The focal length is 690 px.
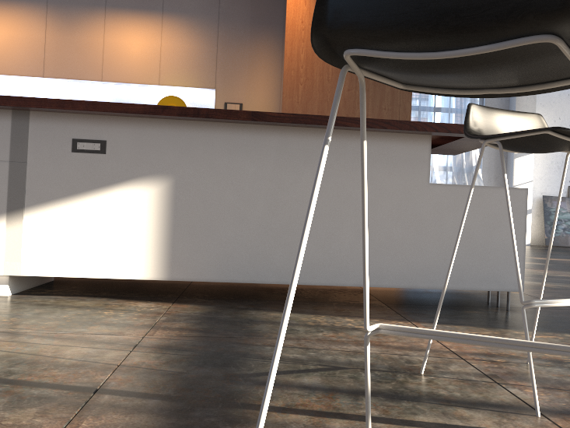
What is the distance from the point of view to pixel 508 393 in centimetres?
186

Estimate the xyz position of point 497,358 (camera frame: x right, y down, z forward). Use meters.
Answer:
(0.73, 0.50, 2.34)

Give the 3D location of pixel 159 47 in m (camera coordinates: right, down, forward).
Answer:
(-1.09, -1.46, 6.12)

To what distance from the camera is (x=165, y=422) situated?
154cm

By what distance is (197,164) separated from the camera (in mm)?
3491

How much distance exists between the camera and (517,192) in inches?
140

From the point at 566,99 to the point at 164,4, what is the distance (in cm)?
1179

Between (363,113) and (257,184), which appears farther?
(257,184)

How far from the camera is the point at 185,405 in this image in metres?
1.67

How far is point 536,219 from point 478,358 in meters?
13.8

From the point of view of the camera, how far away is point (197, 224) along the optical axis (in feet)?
11.5

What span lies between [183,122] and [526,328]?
7.32 feet

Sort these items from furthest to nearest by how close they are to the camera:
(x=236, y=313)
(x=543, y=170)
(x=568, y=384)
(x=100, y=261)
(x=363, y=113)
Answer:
(x=543, y=170), (x=100, y=261), (x=236, y=313), (x=568, y=384), (x=363, y=113)

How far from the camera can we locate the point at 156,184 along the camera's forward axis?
348 cm

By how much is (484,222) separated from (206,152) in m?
1.49

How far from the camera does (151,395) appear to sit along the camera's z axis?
175 centimetres

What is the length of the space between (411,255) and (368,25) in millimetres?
2704

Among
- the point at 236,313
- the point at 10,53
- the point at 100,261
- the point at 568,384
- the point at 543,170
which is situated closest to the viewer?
the point at 568,384

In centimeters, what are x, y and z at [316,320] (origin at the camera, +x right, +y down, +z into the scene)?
(14, 47, 306)

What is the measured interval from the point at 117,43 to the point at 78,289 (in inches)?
115

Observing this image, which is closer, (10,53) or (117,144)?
(117,144)

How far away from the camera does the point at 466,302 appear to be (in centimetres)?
393

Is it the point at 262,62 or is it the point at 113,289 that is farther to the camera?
the point at 262,62
